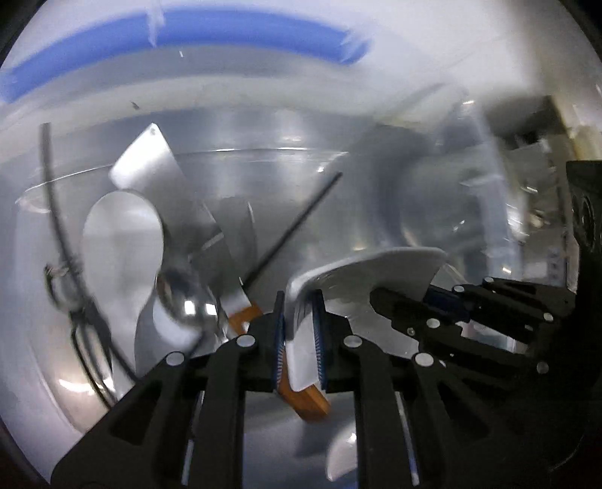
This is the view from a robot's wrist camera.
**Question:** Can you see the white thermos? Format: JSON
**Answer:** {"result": false}

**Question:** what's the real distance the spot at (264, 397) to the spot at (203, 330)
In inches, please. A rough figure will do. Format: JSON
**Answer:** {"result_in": 3}

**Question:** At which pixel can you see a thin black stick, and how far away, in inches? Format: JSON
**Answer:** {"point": [297, 221], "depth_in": 7}

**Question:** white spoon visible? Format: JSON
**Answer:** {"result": true}

